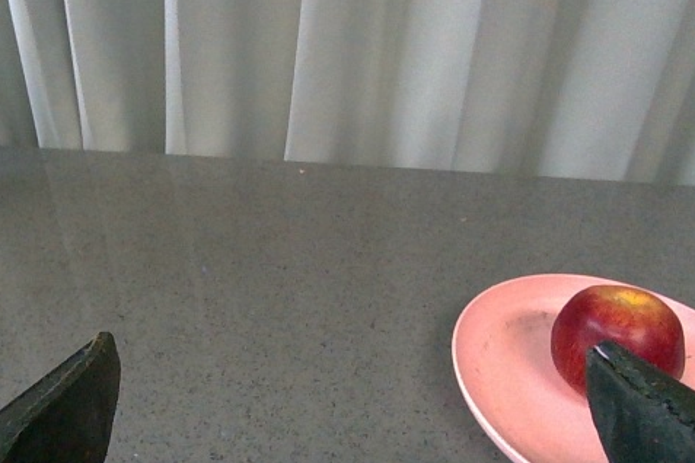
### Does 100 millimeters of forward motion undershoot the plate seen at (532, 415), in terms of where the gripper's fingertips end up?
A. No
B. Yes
B

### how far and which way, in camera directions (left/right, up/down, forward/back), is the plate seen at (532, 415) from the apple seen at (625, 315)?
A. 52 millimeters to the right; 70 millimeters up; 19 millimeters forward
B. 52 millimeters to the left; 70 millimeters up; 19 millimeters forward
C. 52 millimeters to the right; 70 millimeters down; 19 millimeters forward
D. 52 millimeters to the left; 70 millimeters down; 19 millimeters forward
D

